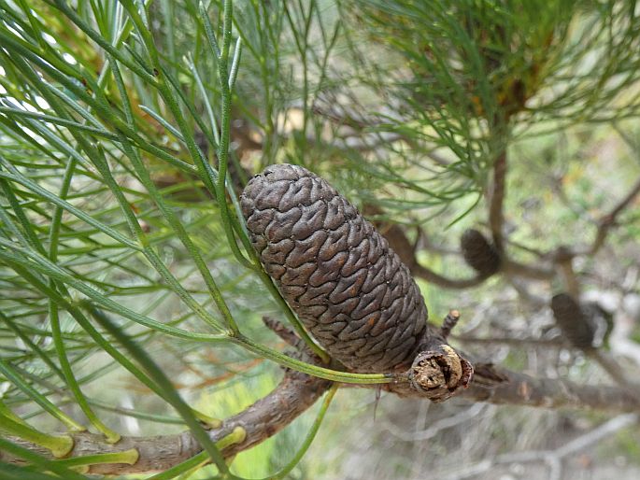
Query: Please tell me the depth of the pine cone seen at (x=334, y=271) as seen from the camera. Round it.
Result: 0.14 m.
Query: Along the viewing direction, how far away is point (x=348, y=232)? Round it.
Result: 0.15 m.
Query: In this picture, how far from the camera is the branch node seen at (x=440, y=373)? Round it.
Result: 0.15 m.
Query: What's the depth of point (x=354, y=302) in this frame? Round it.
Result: 0.15 m.
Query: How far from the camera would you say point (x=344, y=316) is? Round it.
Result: 0.15 m.
